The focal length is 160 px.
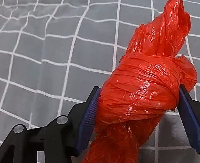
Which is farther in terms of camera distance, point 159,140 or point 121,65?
point 159,140

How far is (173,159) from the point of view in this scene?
0.12 m

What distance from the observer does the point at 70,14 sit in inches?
8.09

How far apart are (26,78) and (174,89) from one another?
0.526 ft

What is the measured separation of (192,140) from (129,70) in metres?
0.06

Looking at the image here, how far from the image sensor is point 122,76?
0.10 m

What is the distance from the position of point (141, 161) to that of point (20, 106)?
139mm

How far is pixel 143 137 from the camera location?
0.336ft

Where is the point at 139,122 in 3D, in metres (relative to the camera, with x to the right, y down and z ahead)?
(0.024, 0.027, 0.097)

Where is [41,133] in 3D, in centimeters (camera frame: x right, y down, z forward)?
(-3.3, 2.9, 8.1)

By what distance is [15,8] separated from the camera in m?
0.23

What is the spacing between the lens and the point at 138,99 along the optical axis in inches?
3.58

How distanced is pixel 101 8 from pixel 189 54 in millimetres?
135

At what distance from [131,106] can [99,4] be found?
6.85 inches

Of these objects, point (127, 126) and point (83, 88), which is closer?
point (127, 126)

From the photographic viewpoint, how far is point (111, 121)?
9.6 centimetres

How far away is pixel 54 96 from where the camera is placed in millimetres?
157

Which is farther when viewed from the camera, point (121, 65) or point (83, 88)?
point (83, 88)

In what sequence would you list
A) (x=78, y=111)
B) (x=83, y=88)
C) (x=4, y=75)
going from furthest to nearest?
(x=4, y=75)
(x=83, y=88)
(x=78, y=111)

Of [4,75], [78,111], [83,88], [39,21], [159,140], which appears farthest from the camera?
[39,21]

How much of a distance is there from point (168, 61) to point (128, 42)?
0.305 ft

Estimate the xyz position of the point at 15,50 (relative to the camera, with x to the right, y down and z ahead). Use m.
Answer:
(-0.116, -0.034, 0.189)

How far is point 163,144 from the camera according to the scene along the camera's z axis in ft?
0.43
